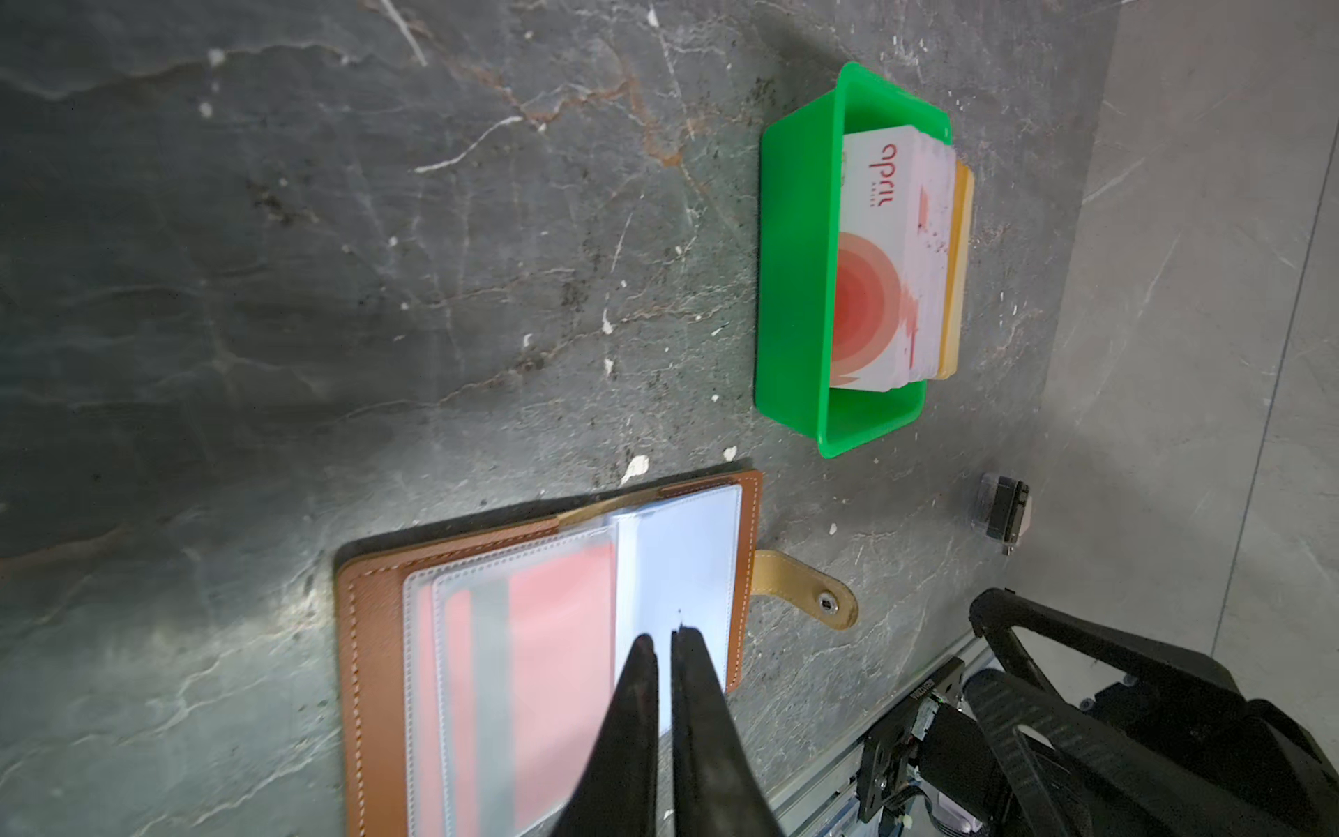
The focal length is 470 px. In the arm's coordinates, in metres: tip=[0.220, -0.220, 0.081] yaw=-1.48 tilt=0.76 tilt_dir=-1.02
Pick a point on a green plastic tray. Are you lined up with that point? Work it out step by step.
Green plastic tray: at (797, 242)
Going straight down, the gripper lands at: (530, 552)
Offset right in the image ~ 0.104 m
Offset up in the image ~ 0.091 m
Image right, in the arm's axes = (cos(yaw), sin(yaw)) = (cos(-1.48), sin(-1.48)) = (0.091, -0.996)
Image up, in the arm's axes = (-sin(yaw), cos(yaw)) = (0.996, 0.091)
Move = offset right * image right + offset up * image up = 0.104 * (0.091, -0.996) + 0.091 * (0.996, 0.091) = (0.100, -0.095) m
Goal = tip + move = (0.220, -0.220) + (0.100, -0.095) = (0.320, -0.315) m
Distance to move = sqrt(0.100**2 + (-0.095)**2) = 0.138 m
Lined up (within 0.02 m)? 0.138 >= 0.02, so no
